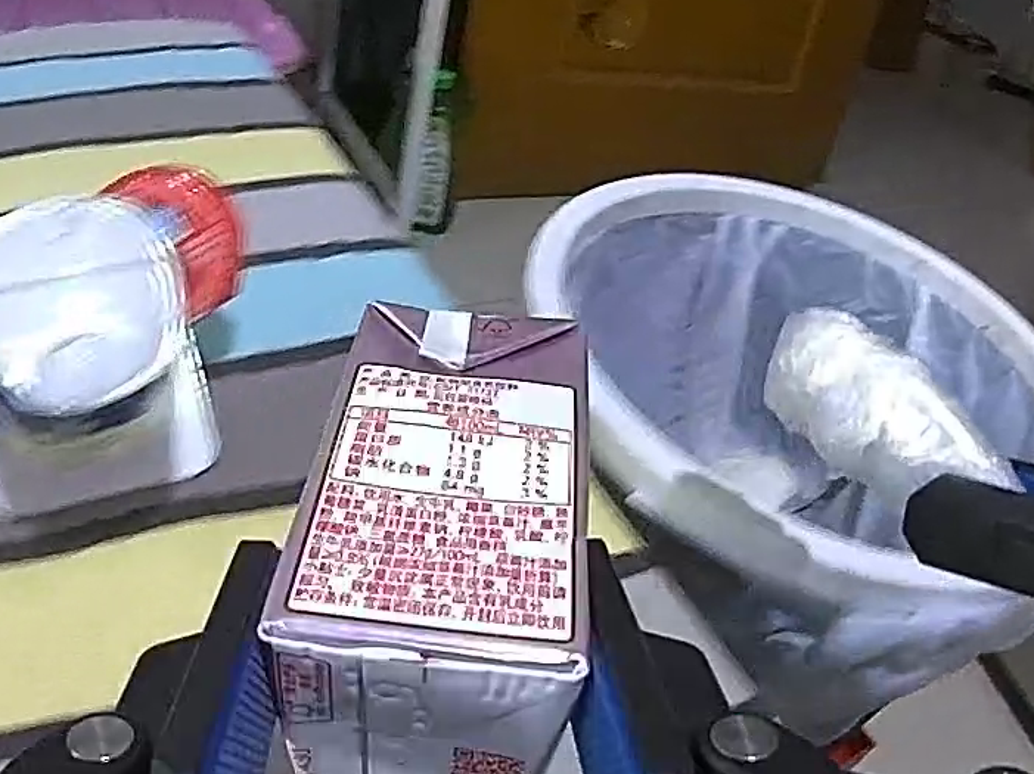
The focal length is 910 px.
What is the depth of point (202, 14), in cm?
105.0
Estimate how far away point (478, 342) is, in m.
0.137
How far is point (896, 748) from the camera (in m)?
0.720
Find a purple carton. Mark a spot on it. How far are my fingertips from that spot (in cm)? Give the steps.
Where the fingertips would meet: at (421, 561), depth ≈ 13.1 cm
Purple carton: at (424, 611), depth ≈ 9.8 cm
Ahead = object depth − fingertip depth = 9.8 − 13.1 = -3.3 cm
Right of the fingertips ≈ 0.0 cm
Down from the fingertips ≈ -0.3 cm
Straight-line distance = √(ahead² + right² + down²) = √((-3.3)² + 0.0² + (-0.3)²) = 3.3 cm
